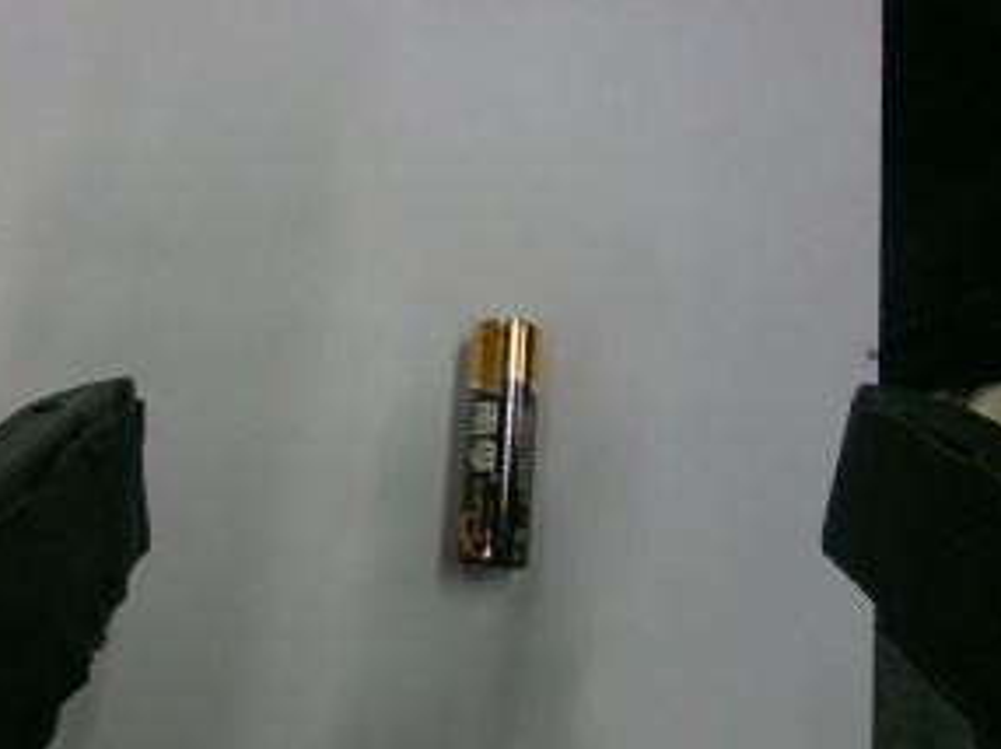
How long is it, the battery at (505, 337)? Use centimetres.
4.9
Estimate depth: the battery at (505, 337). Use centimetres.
15.4
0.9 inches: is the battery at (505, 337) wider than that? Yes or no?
No.
